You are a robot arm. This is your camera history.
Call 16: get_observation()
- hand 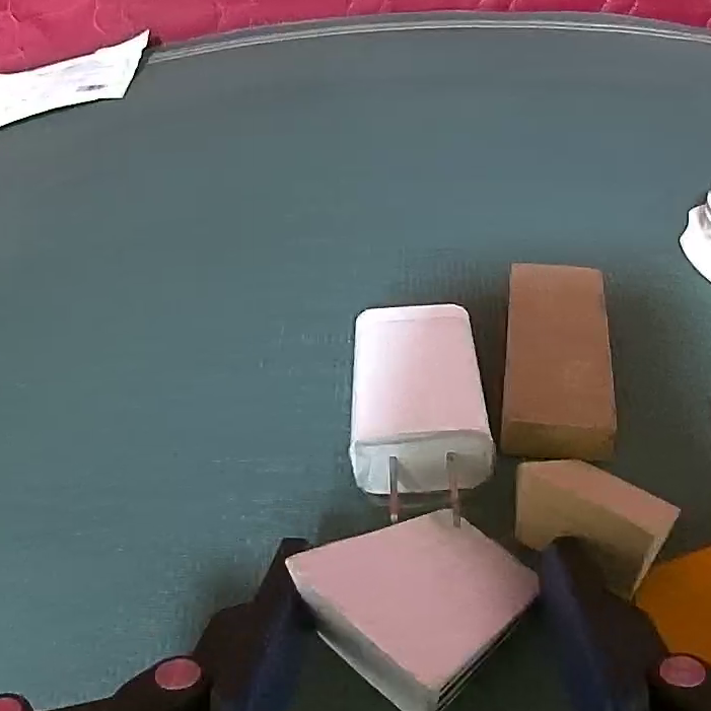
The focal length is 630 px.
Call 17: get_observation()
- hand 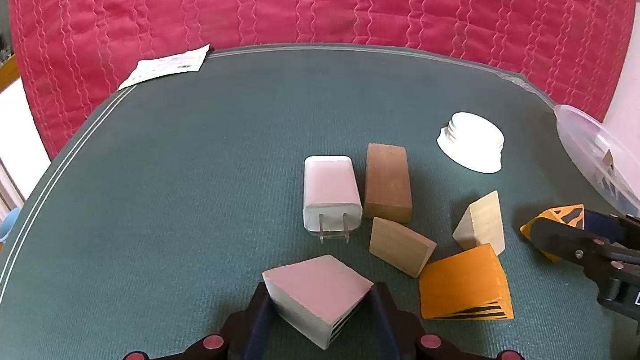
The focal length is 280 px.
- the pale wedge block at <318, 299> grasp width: 33 millimeters.
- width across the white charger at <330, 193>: 29 millimeters.
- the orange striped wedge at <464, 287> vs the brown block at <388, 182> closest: The orange striped wedge.
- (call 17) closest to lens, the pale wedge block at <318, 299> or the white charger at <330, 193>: The pale wedge block.
